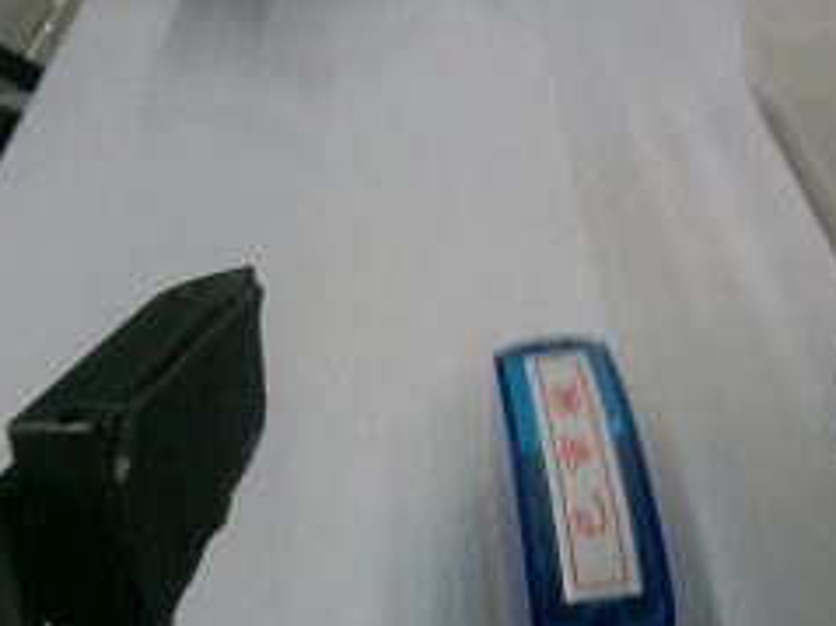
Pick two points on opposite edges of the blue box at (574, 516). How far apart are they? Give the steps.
Physical span: about 1.8 cm
Endpoints: (523, 522), (652, 509)
Span in the image = sqrt((652 - 523)^2 + (522 - 509)^2) = 130 px
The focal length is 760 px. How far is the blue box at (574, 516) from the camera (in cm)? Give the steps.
Distance from the camera = focal length * physical span / span in the image = 760 * 1.8 / 130 = 10.5 cm
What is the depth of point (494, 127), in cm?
24.9
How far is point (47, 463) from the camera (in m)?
0.063
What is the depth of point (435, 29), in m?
0.289
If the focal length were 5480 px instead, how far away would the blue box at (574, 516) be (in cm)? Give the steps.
Distance from the camera = focal length * physical span / span in the image = 5480 * 1.8 / 130 = 75.9 cm
